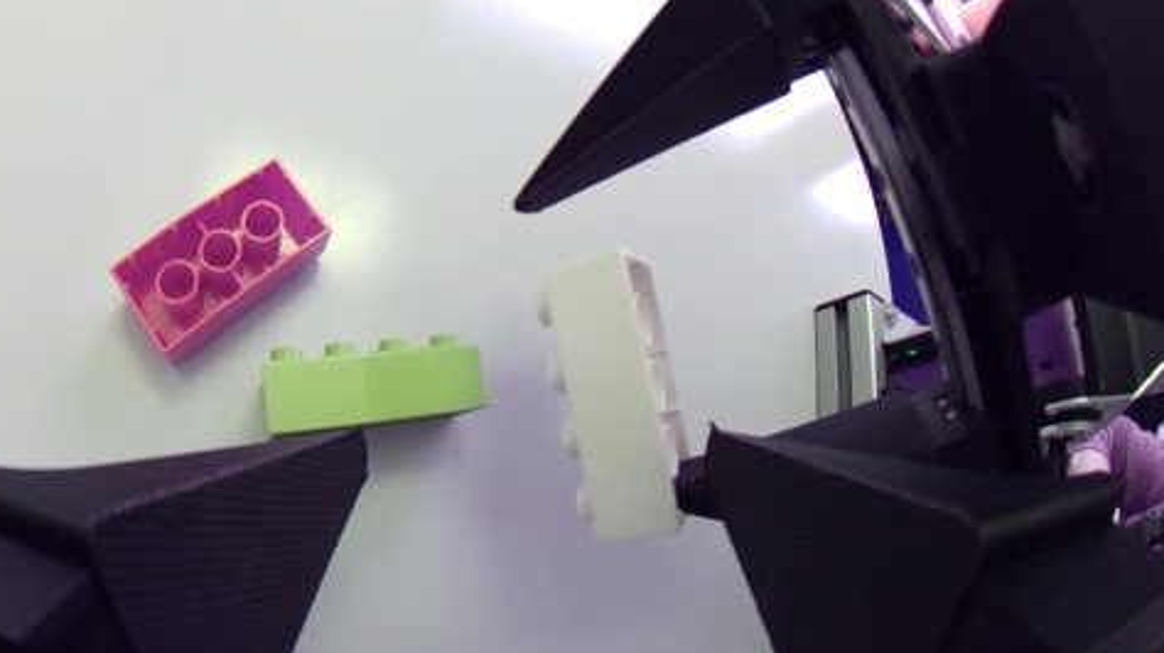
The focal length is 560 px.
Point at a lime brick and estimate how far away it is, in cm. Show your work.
Location: (374, 381)
Edge pixels: (370, 348), (377, 424)
Size in the image = sqrt((377 - 370)^2 + (424 - 348)^2) = 76 px
Actual size ≈ 2.1 cm
Depth = focal length * actual size / size in the image = 560 * 2.1 / 76 = 15.5 cm
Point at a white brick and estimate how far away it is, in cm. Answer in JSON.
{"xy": [612, 394], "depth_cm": 11.7}
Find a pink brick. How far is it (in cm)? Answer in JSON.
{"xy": [219, 258], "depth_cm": 14.9}
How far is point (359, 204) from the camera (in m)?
0.190
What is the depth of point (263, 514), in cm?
7.0
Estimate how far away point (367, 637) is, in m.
0.149
